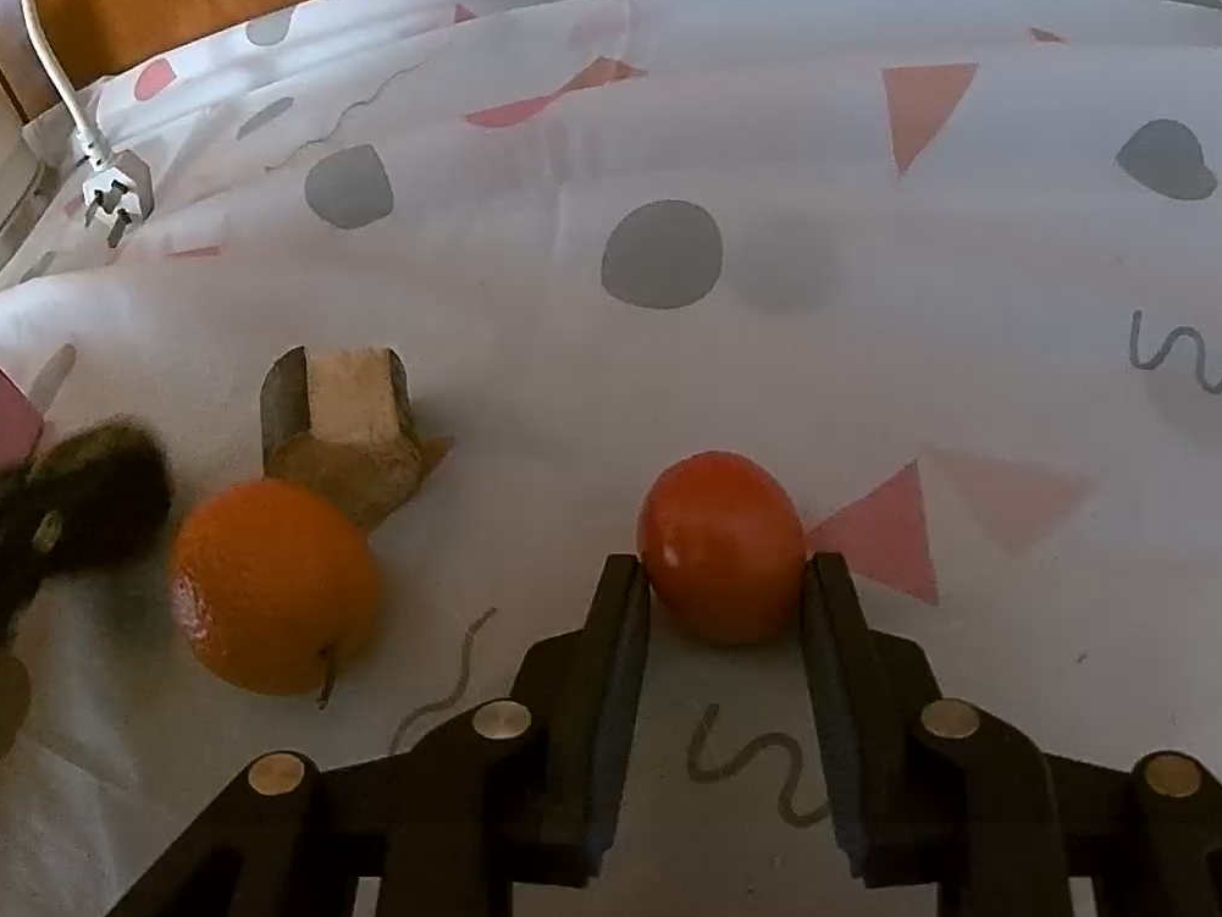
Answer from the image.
Prompt: Suppose the red tomato near (722, 540) and the orange near (274, 579) switched positions. On which side of the orange near (274, 579) would the red tomato near (722, 540) then be, left or right?
Response: Left

Prompt: If the orange near (274, 579) were pushed sideways toward the image's middle, would it go right or left?
Response: Right

